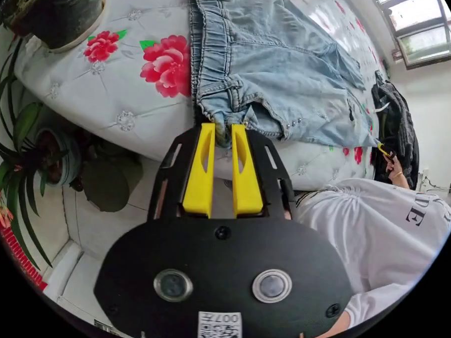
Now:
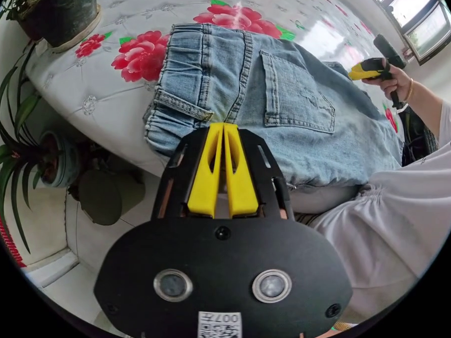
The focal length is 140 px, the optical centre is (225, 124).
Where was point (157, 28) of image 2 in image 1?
[181, 32]
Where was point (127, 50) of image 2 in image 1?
[153, 58]
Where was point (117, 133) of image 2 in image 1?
[164, 146]
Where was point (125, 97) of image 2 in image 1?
[166, 113]
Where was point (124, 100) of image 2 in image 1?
[166, 116]
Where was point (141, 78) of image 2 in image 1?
[178, 93]
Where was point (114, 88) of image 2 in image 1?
[152, 103]
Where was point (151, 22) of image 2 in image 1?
[172, 23]
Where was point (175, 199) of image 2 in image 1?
on the gripper
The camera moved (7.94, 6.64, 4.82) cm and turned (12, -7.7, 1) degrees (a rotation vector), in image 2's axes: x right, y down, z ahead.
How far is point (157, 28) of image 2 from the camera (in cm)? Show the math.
In image 1: (181, 32)
Lens distortion: too large to triangulate
Depth ≈ 21.7 cm
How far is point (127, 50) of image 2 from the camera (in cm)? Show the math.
In image 1: (153, 58)
Lens distortion: too large to triangulate
Depth ≈ 19.0 cm
